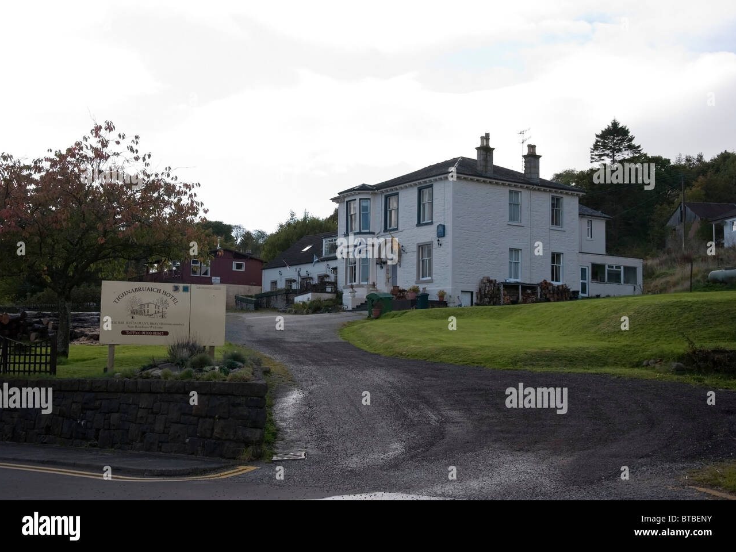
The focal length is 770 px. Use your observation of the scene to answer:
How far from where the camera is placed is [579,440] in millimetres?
13099

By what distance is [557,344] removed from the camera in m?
23.3

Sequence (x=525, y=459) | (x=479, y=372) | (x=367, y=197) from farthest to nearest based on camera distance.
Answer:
(x=367, y=197) > (x=479, y=372) > (x=525, y=459)

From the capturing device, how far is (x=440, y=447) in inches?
524

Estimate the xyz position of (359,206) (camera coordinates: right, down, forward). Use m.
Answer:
(-0.51, -3.99, 44.53)

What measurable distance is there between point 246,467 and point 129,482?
2028 mm

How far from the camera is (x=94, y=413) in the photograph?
632 inches

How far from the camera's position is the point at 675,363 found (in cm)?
1984

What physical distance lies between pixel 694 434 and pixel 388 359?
1150cm

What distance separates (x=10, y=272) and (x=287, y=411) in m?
10.4

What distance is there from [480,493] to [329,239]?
160 feet

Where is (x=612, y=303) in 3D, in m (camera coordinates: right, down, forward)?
(8.92, 1.02, 28.29)

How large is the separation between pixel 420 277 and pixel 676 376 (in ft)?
75.4

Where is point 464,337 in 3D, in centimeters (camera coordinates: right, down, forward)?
(323, 207, 2593)

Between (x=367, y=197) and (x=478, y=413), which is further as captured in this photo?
(x=367, y=197)

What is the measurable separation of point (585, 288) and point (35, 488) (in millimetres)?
37926

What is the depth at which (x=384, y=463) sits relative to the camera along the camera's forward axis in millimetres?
12563

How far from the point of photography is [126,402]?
1558 cm

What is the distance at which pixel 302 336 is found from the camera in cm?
2970

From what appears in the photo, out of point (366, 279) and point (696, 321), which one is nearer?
point (696, 321)

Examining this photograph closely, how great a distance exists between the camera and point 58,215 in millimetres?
20347
